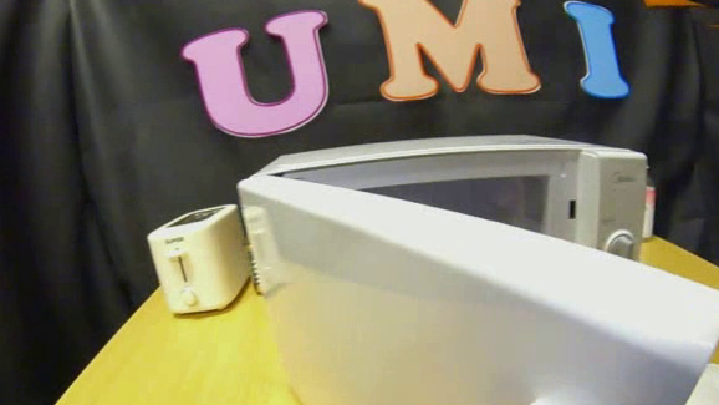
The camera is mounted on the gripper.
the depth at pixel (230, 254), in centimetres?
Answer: 57.4 cm
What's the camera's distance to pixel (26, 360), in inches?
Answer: 16.5 in
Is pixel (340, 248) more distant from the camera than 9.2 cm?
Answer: yes
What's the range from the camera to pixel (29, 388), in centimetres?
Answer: 39.8 cm
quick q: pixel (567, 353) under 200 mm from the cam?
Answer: yes
